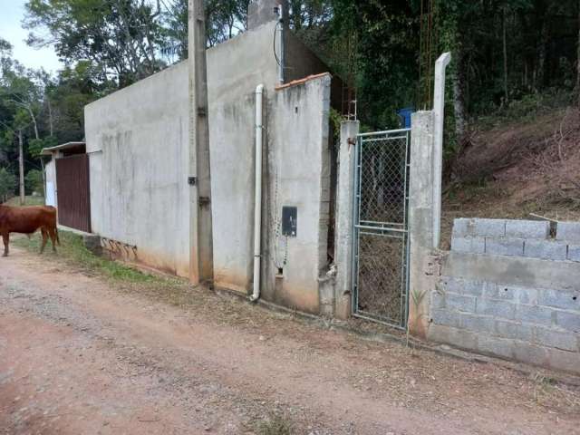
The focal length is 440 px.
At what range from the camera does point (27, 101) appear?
1298 inches

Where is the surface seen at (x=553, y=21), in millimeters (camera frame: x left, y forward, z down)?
(-8193, 13570, -6106)

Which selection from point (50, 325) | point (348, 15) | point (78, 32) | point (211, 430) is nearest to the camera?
point (211, 430)

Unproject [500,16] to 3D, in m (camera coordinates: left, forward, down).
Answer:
(-6.01, 12.45, -5.73)

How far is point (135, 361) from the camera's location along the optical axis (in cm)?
403

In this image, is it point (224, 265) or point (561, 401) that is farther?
point (224, 265)

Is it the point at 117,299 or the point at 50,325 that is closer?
the point at 50,325

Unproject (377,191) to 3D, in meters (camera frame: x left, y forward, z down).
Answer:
(-1.08, 5.39, -0.32)

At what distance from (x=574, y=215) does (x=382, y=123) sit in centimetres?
433

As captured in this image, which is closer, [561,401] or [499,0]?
[561,401]

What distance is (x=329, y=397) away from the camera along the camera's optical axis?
3.38 m

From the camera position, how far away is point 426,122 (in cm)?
429

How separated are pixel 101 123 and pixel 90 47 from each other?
1946cm

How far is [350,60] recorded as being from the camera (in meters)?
7.14

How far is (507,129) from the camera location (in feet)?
31.3

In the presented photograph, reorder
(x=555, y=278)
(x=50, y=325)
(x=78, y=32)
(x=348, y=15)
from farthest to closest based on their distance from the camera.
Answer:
1. (x=78, y=32)
2. (x=348, y=15)
3. (x=50, y=325)
4. (x=555, y=278)

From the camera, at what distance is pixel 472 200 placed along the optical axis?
6375 mm

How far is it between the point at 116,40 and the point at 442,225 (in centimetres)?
2637

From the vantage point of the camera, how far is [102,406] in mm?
3227

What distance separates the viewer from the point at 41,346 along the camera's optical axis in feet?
14.4

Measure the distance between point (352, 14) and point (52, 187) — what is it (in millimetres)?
13026

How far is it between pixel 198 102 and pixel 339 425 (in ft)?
17.5

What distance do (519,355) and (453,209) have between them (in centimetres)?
276
